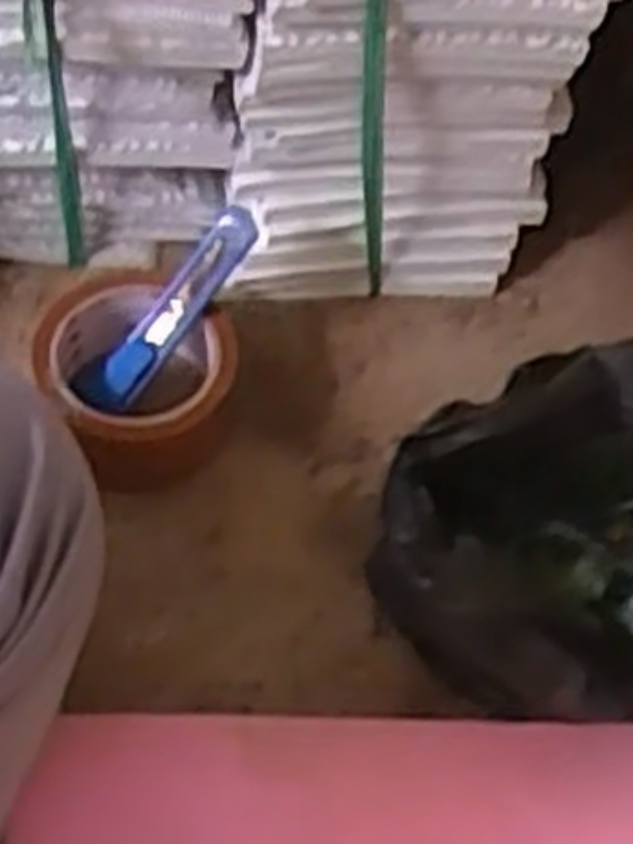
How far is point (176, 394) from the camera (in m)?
0.688
